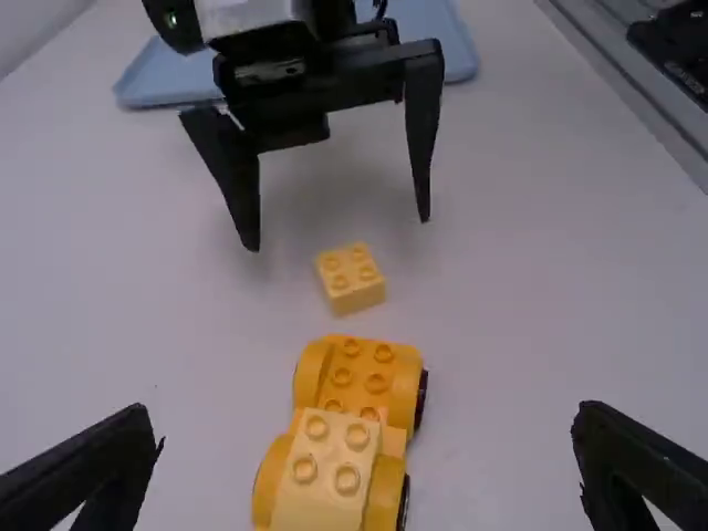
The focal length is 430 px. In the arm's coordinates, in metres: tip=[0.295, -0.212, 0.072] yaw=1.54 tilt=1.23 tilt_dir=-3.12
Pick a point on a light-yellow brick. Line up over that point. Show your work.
Light-yellow brick: at (322, 470)
Going straight down, the gripper lands at: (394, 523)
Error right in the picture ≈ -0.024 m
Error up in the picture ≈ 0.015 m
Picture right, in the arm's axes = (cos(yaw), sin(yaw)) = (cos(1.54), sin(1.54)) = (0.031, 1.000)
Picture up, in the arm's axes = (-sin(yaw), cos(yaw)) = (-1.000, 0.031)
Move = error right × picture right + error up × picture up = -0.024 × (0.031, 1.000) + 0.015 × (-1.000, 0.031) = (-0.016, -0.024) m
New position = tip + move = (0.295, -0.212) + (-0.016, -0.024) = (0.279, -0.236) m
Distance to move = √((-0.016)² + (-0.024)²) = 0.029 m
Lined up before moving (within 0.02 m)? 0.029 ≥ 0.02, so no
